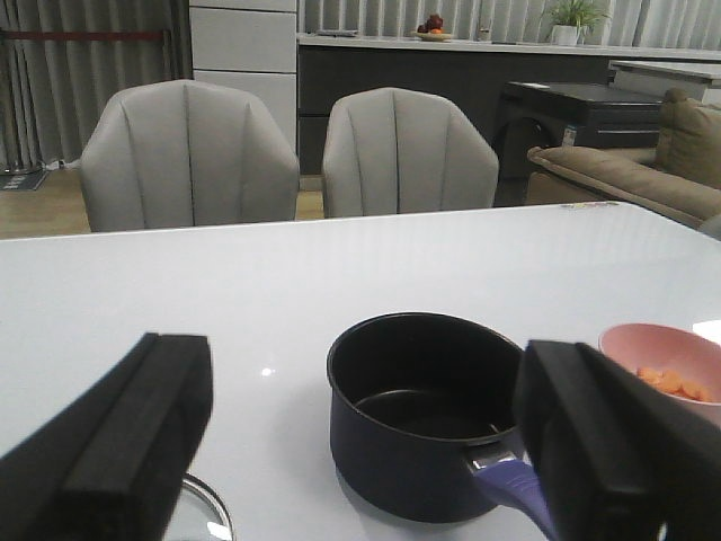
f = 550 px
- So how far away from us is the spot at <567, 131> in this picture?
- 2.06 meters
- Estimate how far from the lens the spot at <349, 105> is.
- 1.42 meters
- Tell which is farther away: the spot at <655, 295> or the spot at <466, 392>.
- the spot at <655, 295>
- Does the spot at <525, 138> or the spot at <407, 114> sit farther from the camera?
- the spot at <525, 138>
- how far the spot at <349, 105> from the spot at <655, 295>
- 0.89 meters
